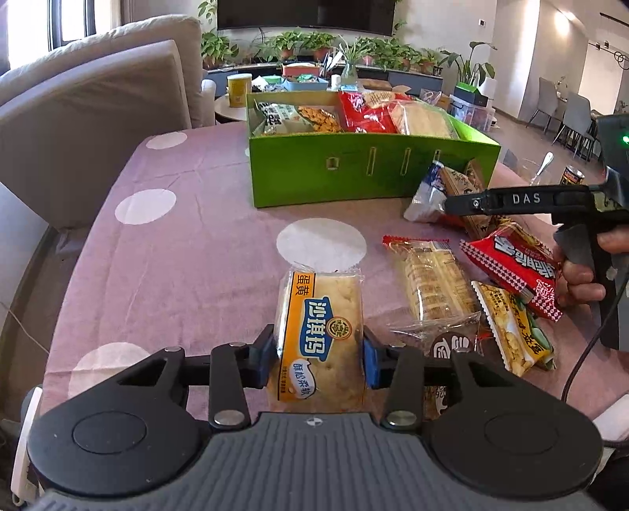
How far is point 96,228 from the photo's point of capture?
23.6 centimetres

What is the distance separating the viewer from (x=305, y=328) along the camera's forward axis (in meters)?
0.125

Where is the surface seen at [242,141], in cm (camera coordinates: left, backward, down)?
(10.1, -38.6, -17.3)

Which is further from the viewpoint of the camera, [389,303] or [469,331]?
[389,303]

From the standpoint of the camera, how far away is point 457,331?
14.7 cm

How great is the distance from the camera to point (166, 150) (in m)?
0.369

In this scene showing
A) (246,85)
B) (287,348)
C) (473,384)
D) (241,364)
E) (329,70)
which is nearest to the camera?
(473,384)

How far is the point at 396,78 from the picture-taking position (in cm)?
225.2

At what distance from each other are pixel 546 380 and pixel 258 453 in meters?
0.201

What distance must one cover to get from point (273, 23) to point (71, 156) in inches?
88.10

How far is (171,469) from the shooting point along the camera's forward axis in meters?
0.041

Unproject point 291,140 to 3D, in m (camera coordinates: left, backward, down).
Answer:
(0.018, -0.224, -0.099)

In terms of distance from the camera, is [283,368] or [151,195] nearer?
[283,368]

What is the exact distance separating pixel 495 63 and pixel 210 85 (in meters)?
3.911

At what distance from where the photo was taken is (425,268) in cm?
19.1

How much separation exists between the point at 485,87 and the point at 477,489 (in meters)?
3.367

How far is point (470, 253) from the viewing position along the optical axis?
0.615 feet

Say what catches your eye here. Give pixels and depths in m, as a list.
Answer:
- cracker packet (319,334): 0.123 m
- green box (369,168): 0.258 m
- counter (188,252): 0.217 m
